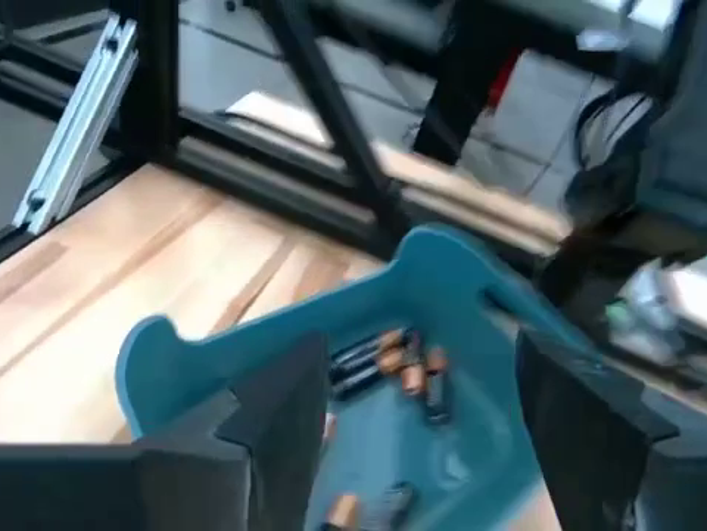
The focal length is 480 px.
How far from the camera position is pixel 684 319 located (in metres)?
0.39

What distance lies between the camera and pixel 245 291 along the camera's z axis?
32.5 centimetres

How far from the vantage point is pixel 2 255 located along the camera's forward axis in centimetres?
29.9

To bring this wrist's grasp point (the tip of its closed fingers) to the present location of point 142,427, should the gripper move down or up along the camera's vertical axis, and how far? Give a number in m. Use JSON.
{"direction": "down", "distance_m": 0.037}

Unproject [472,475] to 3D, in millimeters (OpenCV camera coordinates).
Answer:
(67, 119, 265)

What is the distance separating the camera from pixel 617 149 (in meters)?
0.31

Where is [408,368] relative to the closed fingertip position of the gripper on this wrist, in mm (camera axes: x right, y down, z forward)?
(20, 45, 189)

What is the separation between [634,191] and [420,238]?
0.13 m

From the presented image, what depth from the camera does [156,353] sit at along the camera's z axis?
201 mm

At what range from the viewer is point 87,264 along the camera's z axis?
12.17 inches

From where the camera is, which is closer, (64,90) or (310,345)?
(310,345)

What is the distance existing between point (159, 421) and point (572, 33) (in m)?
0.63

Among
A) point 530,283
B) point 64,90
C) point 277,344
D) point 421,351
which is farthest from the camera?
point 64,90

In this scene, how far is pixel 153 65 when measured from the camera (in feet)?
1.12

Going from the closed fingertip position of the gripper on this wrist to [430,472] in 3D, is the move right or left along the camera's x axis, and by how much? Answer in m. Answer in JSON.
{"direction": "right", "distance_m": 0.028}

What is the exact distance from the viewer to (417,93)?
68.8 cm

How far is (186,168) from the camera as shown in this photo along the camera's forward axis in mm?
390

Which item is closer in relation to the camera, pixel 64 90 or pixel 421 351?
pixel 421 351

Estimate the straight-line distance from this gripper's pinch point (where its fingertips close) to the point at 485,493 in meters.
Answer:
0.19

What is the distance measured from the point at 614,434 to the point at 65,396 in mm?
262

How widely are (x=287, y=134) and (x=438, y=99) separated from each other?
0.32 m

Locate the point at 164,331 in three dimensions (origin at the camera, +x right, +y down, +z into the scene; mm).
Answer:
(-80, 28, 204)

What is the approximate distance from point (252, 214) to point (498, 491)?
0.26 m

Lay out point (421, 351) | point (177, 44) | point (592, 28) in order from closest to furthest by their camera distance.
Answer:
1. point (421, 351)
2. point (177, 44)
3. point (592, 28)

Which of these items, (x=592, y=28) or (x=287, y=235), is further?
(x=592, y=28)

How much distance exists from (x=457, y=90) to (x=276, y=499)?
0.67m

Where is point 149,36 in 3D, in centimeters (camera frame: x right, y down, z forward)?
(-13.9, -15.6, 32.8)
